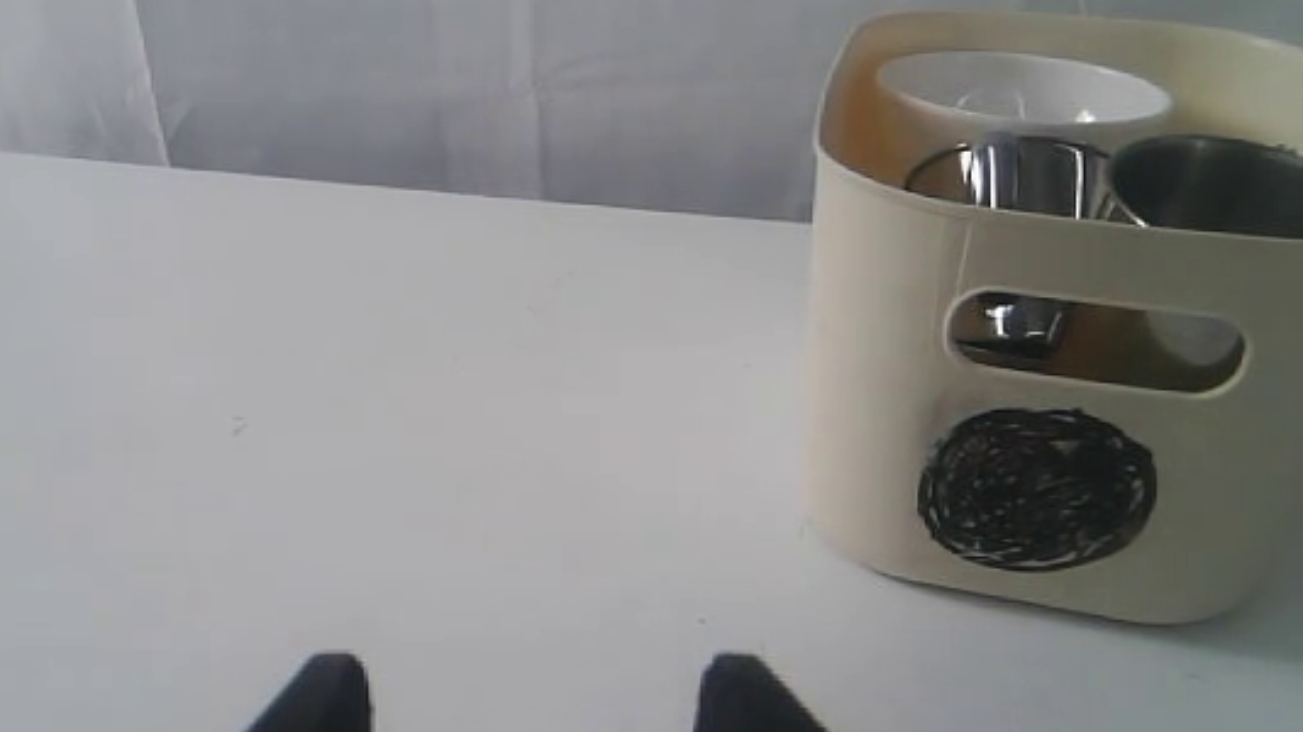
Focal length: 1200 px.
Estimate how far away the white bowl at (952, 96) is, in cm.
57.1
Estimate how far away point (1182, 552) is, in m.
0.414
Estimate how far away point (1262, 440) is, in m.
0.396
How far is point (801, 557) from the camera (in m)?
0.468
